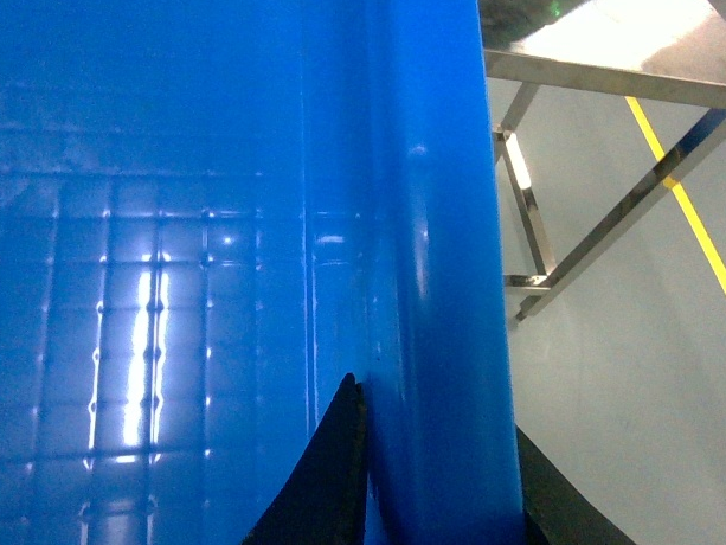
depth margin the point at (238, 114) over the point at (447, 367) (cm): 17.2
Euclidean the point at (238, 114)–the point at (551, 280) (cm): 103.5
viewer distance to the point at (437, 124) (cm): 7.0
farther from lens, the point at (14, 480) or the point at (551, 280): point at (551, 280)
d(the point at (437, 124), the point at (14, 480)) (cm): 22.7
range to the point at (117, 478) (cm): 19.5
the point at (447, 367) distance from the point at (117, 478) (cm): 18.6
depth at the point at (14, 263) (cm): 21.5
